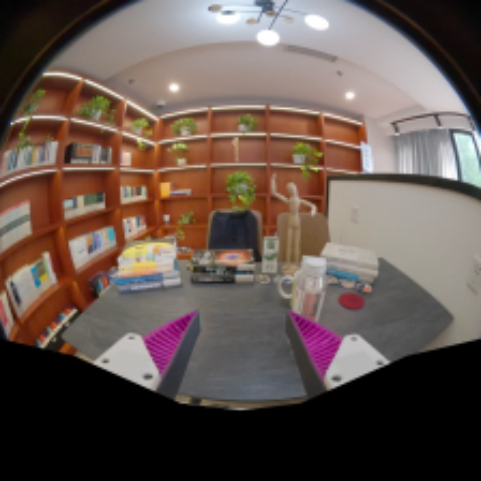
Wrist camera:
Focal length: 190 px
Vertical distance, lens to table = 30.8 centimeters
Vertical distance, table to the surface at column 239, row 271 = 2.9 centimeters
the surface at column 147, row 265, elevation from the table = 6.3 centimeters
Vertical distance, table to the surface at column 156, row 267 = 5.5 centimeters
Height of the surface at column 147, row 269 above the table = 5.4 centimeters
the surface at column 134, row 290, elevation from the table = 0.0 centimeters
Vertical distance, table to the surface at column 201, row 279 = 1.6 centimeters
